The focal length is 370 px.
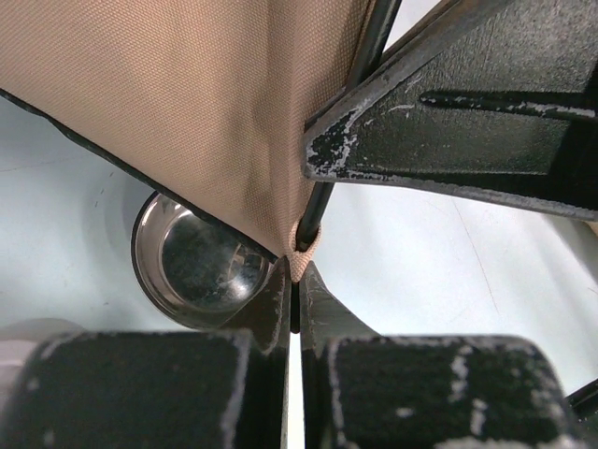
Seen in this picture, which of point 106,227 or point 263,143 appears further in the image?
point 106,227

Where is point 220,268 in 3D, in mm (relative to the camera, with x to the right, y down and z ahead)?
(-63, 32, 283)

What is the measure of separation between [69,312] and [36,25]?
0.618ft

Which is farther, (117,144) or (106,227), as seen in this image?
(106,227)

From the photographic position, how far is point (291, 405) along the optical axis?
0.296 feet

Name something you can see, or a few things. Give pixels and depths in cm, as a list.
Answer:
- black pole [373, 42]: 9.3 cm

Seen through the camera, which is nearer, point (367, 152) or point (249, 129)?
point (367, 152)

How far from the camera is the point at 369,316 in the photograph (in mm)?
313

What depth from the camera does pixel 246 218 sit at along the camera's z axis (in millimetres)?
138

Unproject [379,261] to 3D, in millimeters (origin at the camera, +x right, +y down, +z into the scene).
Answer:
(71, 31, 334)

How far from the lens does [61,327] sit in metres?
0.23

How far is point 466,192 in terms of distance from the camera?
3.89 inches

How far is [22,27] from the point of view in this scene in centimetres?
11.6

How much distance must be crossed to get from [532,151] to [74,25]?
0.14 m

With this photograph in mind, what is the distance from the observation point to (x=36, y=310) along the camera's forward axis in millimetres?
235

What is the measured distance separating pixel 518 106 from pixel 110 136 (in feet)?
0.44

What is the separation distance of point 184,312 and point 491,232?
32.3 centimetres

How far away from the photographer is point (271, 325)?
0.08 meters
